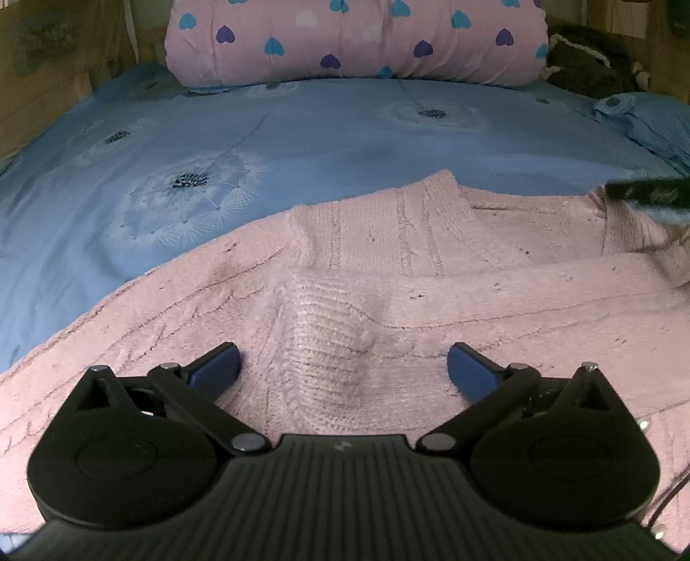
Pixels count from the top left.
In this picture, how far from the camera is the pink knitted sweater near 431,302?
About 6.8in

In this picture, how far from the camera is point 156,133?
About 17.7in

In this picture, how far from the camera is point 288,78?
About 23.1in

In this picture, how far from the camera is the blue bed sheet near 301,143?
About 13.8in

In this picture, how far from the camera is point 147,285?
About 7.1in

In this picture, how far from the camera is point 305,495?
About 1.8in

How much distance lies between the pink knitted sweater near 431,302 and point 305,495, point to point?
About 5.5in

